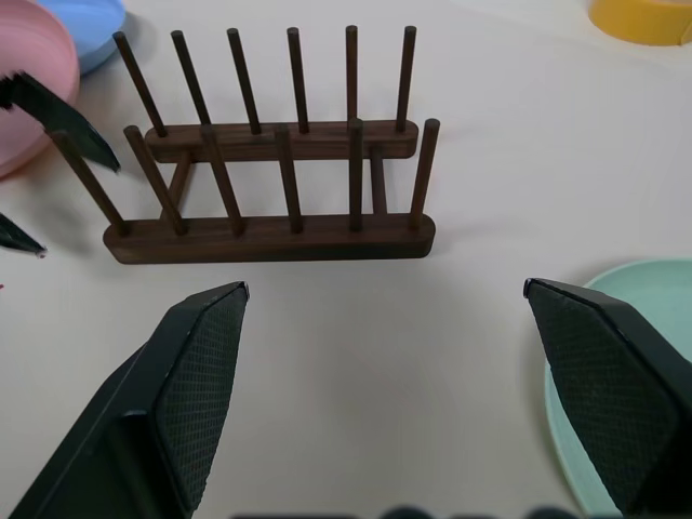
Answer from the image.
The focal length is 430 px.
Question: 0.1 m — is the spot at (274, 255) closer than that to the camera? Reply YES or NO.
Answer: NO

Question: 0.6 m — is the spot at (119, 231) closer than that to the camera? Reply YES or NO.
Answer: YES

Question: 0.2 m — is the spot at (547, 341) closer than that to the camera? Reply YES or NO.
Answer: YES

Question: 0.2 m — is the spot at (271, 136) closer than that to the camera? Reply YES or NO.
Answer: NO

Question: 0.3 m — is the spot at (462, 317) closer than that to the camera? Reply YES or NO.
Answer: YES

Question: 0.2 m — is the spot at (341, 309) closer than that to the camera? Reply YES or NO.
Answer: NO

